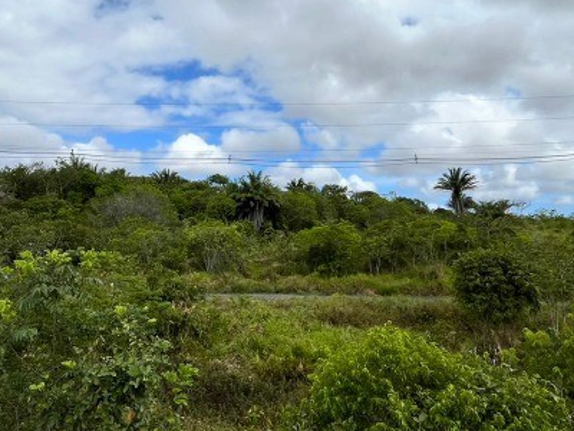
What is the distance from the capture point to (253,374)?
7.41 meters

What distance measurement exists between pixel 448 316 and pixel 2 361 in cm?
1125

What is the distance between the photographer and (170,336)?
8461 mm

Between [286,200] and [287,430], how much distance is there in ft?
109

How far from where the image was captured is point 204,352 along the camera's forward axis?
26.4ft

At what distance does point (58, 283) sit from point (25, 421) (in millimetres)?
1021

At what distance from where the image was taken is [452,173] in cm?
4096

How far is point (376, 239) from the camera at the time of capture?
21289 millimetres

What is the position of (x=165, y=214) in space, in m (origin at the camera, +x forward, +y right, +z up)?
(30.51, -7.88, 0.08)

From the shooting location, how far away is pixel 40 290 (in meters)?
3.38

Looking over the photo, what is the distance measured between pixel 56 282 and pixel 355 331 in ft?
27.2

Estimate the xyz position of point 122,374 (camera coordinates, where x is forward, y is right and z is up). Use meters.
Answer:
(3.27, -1.12, -1.07)

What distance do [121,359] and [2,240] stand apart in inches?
692

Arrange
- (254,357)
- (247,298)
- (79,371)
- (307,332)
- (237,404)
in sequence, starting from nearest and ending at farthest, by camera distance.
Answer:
(79,371) → (237,404) → (254,357) → (307,332) → (247,298)

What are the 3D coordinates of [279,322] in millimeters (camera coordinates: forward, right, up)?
(10799, -224, -2310)

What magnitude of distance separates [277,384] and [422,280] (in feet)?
41.7

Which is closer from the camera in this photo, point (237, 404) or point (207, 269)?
point (237, 404)

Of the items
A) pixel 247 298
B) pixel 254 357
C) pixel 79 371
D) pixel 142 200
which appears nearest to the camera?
pixel 79 371

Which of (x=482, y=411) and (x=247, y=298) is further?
(x=247, y=298)

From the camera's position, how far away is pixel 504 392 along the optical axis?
142 inches

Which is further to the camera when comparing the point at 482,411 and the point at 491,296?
the point at 491,296

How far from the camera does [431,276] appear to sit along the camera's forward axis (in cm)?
1939

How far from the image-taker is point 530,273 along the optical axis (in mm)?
11302
